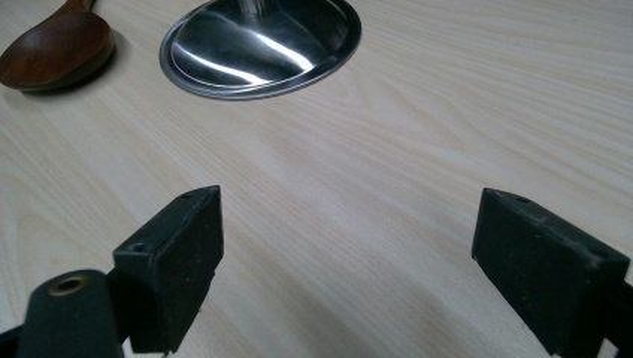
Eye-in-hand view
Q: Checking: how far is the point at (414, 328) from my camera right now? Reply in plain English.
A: About 12 cm.
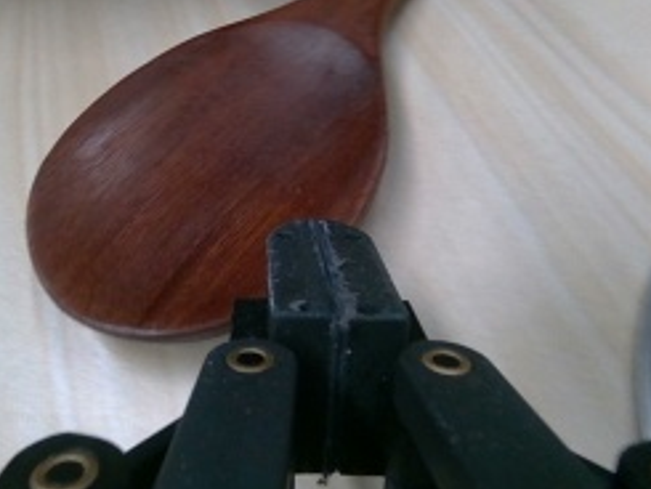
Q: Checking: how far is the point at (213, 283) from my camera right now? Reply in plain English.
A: About 10 cm.
